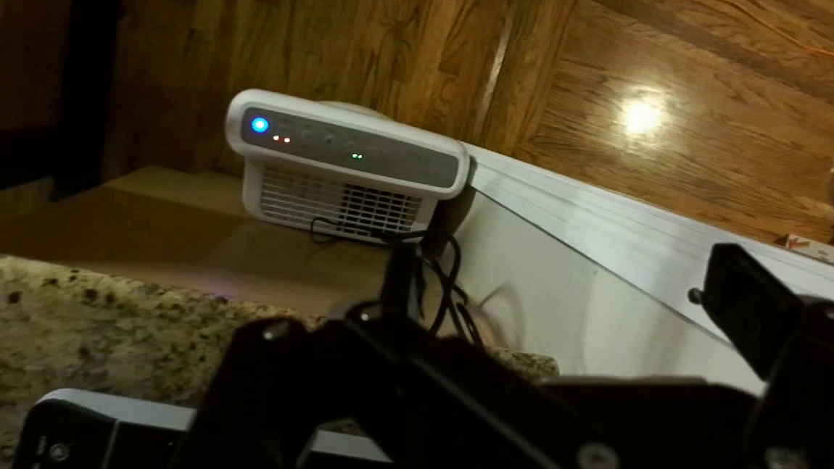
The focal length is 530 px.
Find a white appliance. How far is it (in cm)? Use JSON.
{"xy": [349, 167], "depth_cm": 94.6}
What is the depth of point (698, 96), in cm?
165.7
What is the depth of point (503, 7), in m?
1.443
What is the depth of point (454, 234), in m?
1.095
